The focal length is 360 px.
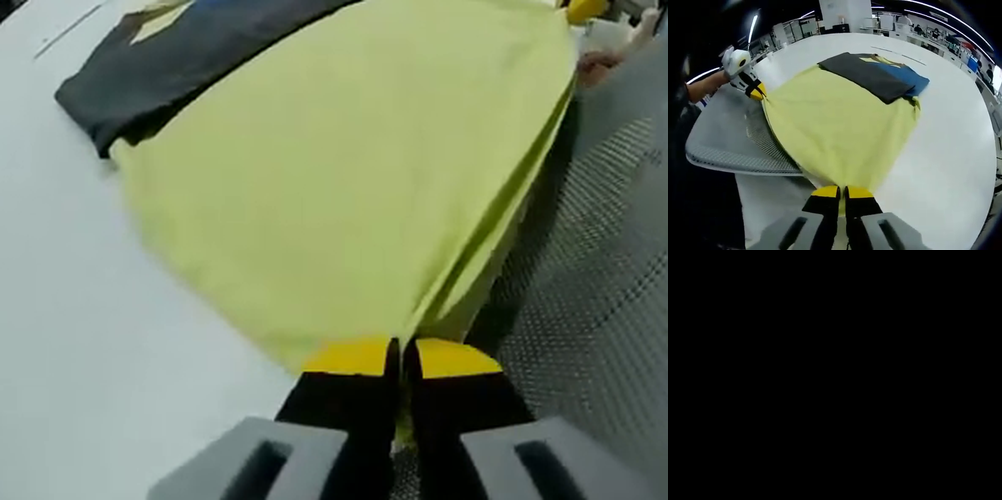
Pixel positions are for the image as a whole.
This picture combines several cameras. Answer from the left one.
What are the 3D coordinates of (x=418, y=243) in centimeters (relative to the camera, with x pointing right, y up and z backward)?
(3.4, 0.2, -14.4)

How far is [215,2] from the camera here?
26.1 centimetres

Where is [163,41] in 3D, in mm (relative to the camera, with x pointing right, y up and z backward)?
(-154, 164, -240)

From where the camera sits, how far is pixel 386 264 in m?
0.142

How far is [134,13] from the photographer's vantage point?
10.75 inches

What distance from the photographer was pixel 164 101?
8.09 inches

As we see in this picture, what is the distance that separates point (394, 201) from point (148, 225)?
0.409 ft

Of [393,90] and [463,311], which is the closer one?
[463,311]

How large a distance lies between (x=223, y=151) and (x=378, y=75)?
0.104 metres

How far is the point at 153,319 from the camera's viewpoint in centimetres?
15.0

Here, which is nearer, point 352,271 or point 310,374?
point 310,374

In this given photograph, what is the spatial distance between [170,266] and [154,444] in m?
0.084

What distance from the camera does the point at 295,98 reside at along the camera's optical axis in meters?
0.196

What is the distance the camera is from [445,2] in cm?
24.0

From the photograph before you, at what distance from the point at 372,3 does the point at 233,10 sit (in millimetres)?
122

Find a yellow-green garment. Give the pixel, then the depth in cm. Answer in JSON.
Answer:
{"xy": [348, 146], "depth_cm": 17.4}

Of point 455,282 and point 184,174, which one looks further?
point 184,174

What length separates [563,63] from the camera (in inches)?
7.07
